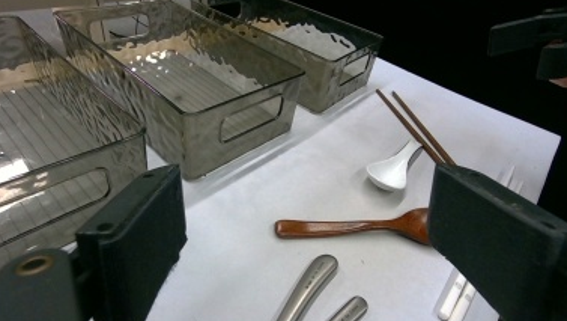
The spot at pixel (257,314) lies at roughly 22 cm from the camera.
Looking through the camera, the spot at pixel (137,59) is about 46 cm away.
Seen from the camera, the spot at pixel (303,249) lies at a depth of 27 cm.
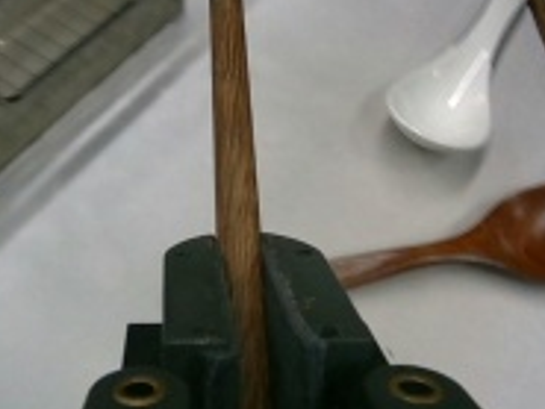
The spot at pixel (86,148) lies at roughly 26 cm from the camera.
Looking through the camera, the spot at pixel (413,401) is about 7 cm away.
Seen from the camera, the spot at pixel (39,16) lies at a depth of 21 cm.
